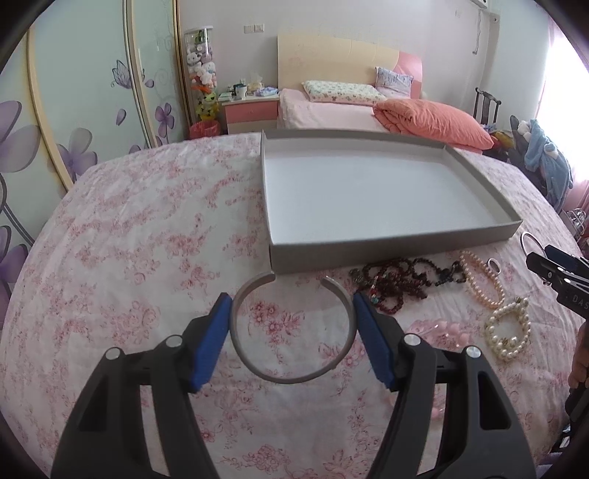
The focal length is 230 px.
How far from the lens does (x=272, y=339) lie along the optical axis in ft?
0.47

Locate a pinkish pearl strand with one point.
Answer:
(482, 284)

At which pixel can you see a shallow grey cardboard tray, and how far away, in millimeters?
(387,252), 171 millimeters

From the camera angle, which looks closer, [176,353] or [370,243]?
[176,353]

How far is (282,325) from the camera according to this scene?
0.15 meters

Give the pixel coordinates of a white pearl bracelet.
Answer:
(508, 332)

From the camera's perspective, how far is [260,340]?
14.1cm

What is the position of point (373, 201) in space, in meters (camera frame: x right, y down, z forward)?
(0.088, -0.043, 0.238)

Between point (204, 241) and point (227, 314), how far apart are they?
0.11 m

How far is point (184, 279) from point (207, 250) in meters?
0.03

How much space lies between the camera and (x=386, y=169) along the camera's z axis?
0.938ft

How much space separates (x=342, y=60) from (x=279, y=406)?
232.9 centimetres

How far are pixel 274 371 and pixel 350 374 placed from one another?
0.162 ft

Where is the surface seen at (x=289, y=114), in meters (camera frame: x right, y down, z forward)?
(-0.028, -0.835, 1.332)

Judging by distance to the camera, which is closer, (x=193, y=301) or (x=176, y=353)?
(x=176, y=353)

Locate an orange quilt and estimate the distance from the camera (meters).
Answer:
(431, 119), 0.934 meters

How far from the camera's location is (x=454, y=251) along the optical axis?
19.3 cm

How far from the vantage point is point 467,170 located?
282 millimetres

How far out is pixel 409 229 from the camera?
212 millimetres

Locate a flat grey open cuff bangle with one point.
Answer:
(258, 369)

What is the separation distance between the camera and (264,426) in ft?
0.33
